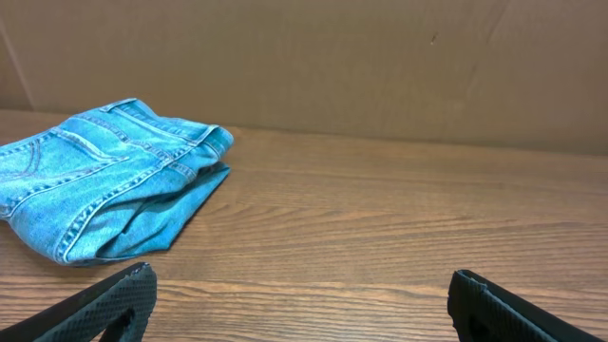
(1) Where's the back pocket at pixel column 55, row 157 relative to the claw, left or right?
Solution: Left, I think.
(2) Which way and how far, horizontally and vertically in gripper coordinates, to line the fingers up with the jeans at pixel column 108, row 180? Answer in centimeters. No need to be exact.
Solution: To center the jeans at pixel column 108, row 180 on the tool axis, the gripper moves 20 cm to the left and 7 cm down.
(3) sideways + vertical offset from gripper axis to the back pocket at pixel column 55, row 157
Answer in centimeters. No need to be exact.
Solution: Go 29 cm to the left and 7 cm down.
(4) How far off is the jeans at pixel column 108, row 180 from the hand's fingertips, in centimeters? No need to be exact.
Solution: approx 29 cm
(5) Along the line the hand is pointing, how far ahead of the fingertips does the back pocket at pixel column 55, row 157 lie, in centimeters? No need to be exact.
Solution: 25 cm ahead.
